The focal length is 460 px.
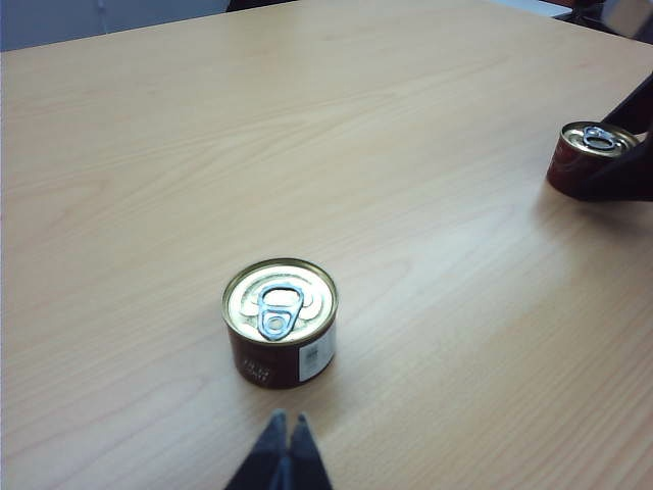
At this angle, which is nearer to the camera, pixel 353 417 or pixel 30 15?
pixel 353 417

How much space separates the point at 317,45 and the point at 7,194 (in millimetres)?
423

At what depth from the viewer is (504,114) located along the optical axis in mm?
468

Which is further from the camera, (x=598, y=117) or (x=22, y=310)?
(x=598, y=117)

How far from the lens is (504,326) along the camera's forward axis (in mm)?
258

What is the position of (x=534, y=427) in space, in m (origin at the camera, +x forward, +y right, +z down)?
(0.212, 0.090, 0.082)

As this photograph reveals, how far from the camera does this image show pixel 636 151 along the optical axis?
30.0cm

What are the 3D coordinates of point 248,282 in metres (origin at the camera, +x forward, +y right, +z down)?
(0.231, -0.043, 0.018)

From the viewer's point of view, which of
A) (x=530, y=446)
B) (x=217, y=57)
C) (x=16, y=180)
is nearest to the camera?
(x=530, y=446)

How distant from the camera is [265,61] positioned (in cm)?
57.8

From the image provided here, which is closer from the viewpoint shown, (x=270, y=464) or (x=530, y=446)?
(x=270, y=464)

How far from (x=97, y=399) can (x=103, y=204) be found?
6.69 inches

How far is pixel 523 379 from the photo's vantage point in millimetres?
231

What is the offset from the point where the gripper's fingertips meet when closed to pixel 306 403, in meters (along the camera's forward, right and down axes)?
(0.125, -0.004, 0.037)

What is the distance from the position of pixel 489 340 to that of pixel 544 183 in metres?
0.178

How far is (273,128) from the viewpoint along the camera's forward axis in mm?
443

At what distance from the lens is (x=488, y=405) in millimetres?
220

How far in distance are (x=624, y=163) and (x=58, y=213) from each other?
15.42 inches

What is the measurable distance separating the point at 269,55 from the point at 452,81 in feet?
0.763

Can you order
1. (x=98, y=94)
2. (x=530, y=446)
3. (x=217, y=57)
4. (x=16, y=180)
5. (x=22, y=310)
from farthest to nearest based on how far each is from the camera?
(x=217, y=57)
(x=98, y=94)
(x=16, y=180)
(x=22, y=310)
(x=530, y=446)

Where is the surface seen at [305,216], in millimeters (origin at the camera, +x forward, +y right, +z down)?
(334, -21, -21)

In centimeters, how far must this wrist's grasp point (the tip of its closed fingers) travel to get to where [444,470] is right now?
12.9

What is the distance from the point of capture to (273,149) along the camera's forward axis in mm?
411

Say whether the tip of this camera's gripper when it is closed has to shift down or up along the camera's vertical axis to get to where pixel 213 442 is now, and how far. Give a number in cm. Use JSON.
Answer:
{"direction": "down", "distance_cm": 4.9}

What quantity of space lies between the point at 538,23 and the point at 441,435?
709 millimetres

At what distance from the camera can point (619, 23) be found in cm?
28.4

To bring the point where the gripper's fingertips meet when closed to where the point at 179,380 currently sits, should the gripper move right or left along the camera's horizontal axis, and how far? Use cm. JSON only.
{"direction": "left", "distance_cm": 6.8}
